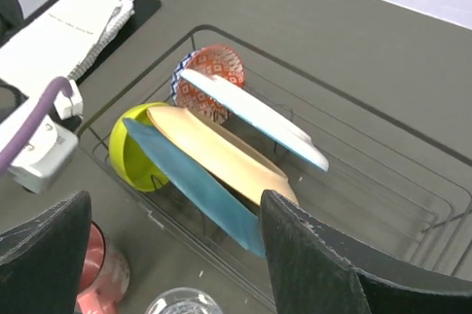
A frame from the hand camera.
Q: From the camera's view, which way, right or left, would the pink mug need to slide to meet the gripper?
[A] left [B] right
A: B
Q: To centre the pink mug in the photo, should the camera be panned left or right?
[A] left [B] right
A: A
